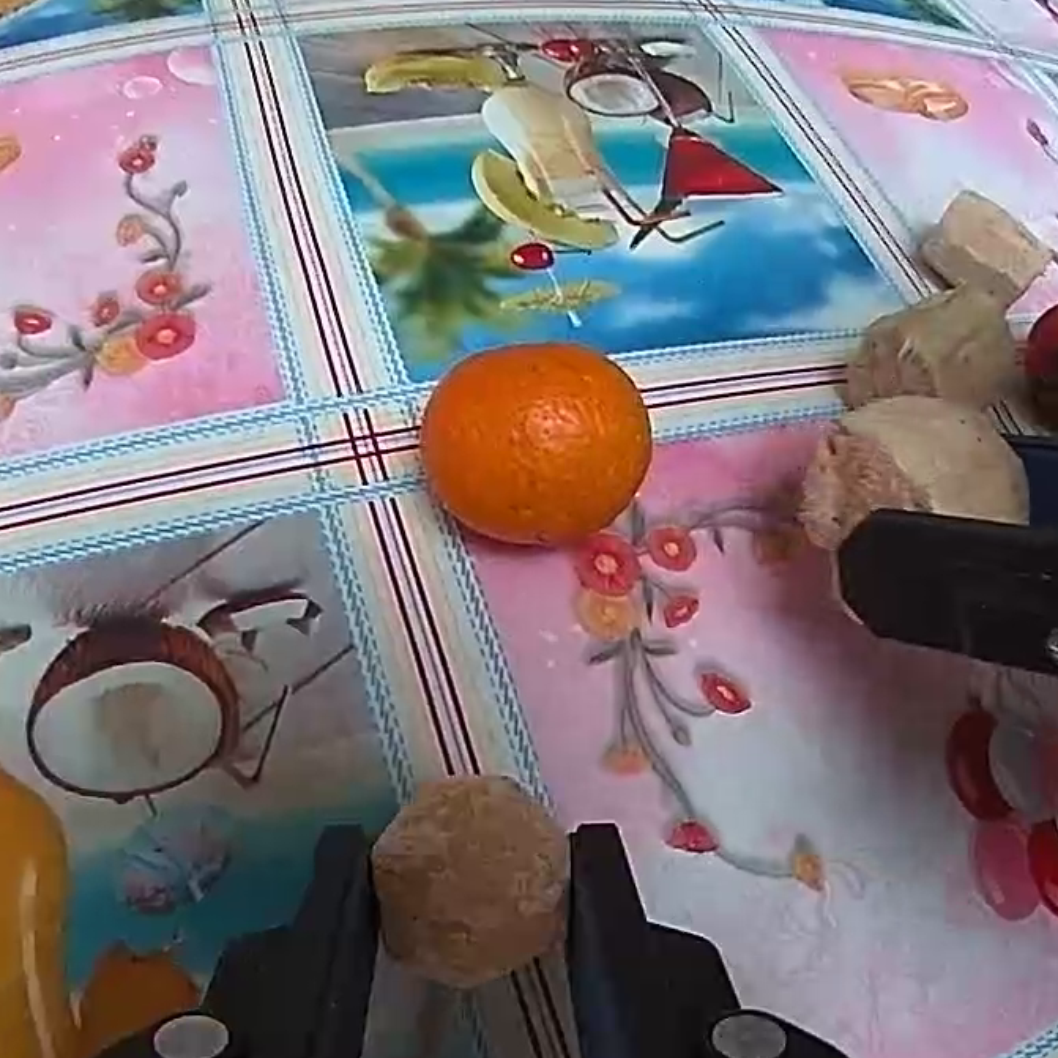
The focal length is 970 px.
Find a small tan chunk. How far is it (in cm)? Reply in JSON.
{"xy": [464, 888], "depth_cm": 10.8}
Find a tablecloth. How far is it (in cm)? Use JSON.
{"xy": [137, 259], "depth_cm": 18.5}
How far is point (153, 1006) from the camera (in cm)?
12.3
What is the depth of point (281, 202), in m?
0.197
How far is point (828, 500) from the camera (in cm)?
14.4
